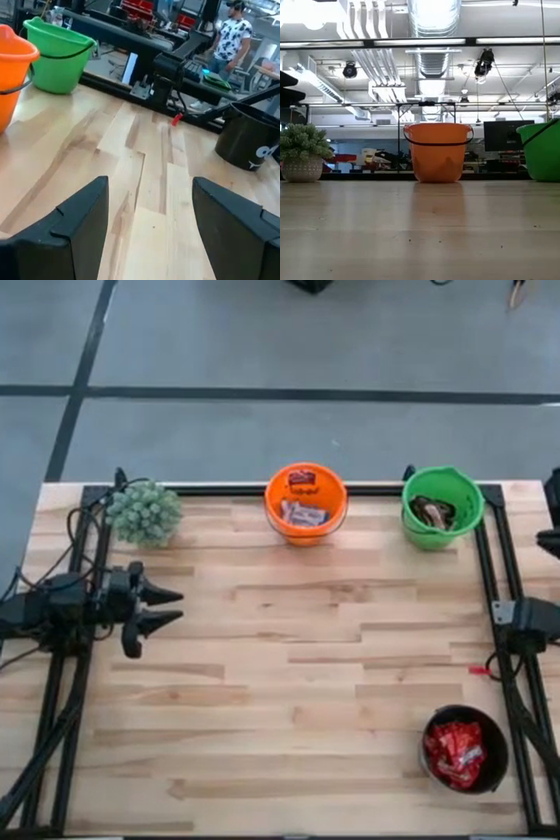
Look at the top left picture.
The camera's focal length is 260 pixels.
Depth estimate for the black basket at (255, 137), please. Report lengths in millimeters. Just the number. 554
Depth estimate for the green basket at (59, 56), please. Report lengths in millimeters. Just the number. 537
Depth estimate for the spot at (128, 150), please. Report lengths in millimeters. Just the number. 472
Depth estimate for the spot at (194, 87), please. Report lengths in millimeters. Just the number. 1087
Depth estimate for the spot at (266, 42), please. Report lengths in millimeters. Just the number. 4623
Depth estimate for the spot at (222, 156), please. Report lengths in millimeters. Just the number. 607
